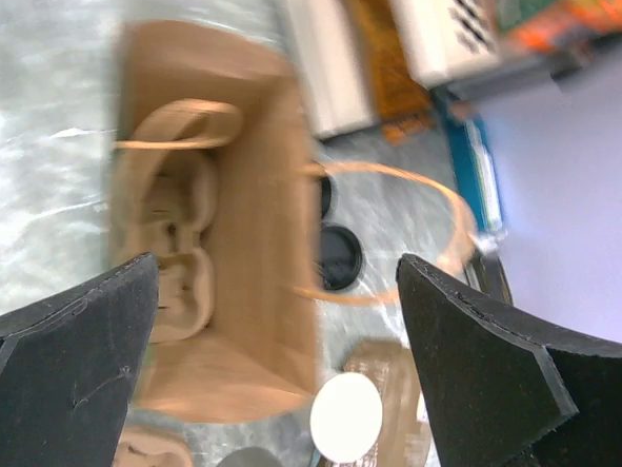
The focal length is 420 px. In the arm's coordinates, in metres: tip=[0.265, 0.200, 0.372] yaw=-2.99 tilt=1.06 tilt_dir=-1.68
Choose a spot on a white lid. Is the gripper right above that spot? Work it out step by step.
White lid: at (346, 411)
Where the gripper would land: (160, 264)
Offset right in the image: about 0.187 m
Offset up in the image: about -0.155 m
Image right, in the arm's axes = (cos(yaw), sin(yaw)) = (cos(-2.99), sin(-2.99)) = (-0.989, -0.151)
Image up, in the arm's axes = (-sin(yaw), cos(yaw)) = (0.151, -0.989)
Move = offset right * image right + offset up * image up = 0.187 * (-0.989, -0.151) + (-0.155) * (0.151, -0.989) = (-0.208, 0.125) m
New position = tip + move = (0.265, 0.200) + (-0.208, 0.125) = (0.057, 0.325) m
Distance to move = sqrt((-0.208)^2 + 0.125^2) = 0.243 m
Lined up (within 0.02 m)? 0.243 >= 0.02, so no
